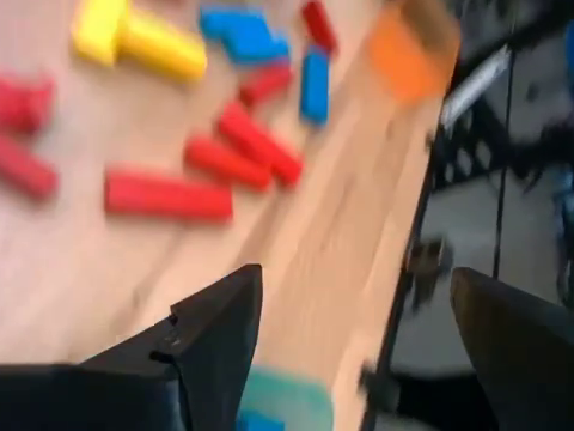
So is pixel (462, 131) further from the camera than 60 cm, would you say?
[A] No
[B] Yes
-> B
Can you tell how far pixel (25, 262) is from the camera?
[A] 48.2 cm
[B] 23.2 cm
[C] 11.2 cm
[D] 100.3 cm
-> B
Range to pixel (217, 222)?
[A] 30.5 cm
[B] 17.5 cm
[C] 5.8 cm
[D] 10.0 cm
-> A
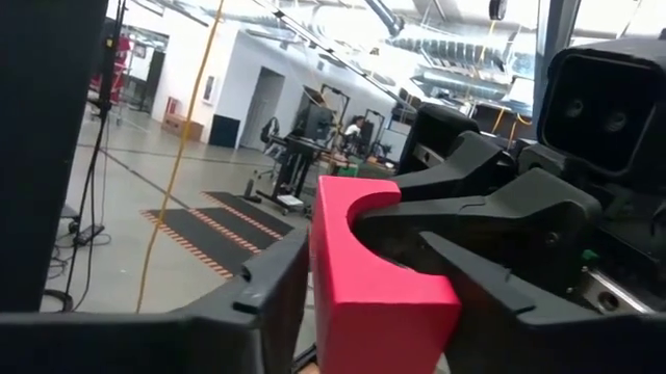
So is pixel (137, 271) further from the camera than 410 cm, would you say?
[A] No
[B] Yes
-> A
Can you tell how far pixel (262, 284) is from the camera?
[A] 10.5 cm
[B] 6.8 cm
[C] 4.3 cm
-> B
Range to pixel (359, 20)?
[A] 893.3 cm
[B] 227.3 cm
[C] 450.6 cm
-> C
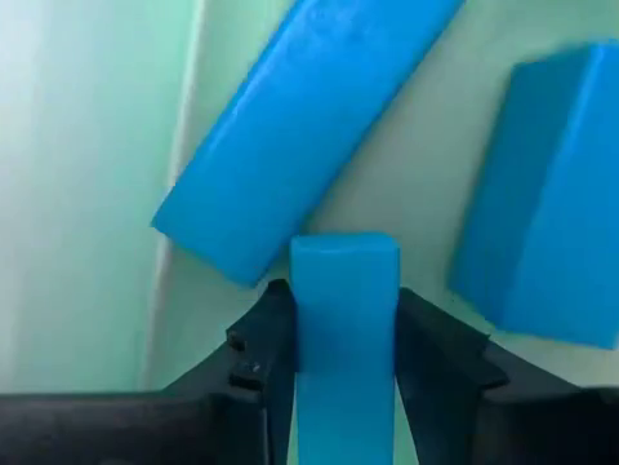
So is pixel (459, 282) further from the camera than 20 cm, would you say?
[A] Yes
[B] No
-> B
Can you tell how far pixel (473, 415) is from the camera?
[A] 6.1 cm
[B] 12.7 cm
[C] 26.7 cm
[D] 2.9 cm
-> A
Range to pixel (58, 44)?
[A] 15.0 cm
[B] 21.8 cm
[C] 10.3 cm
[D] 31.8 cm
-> C
